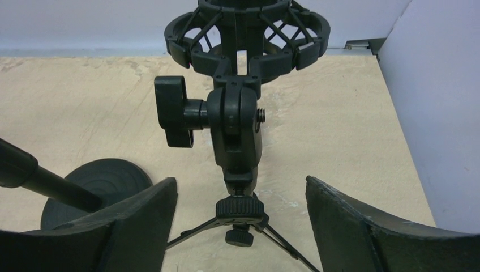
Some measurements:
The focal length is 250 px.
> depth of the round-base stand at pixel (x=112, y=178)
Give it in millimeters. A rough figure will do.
about 256 mm
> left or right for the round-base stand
left
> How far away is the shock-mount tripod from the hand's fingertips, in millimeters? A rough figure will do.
about 74 mm
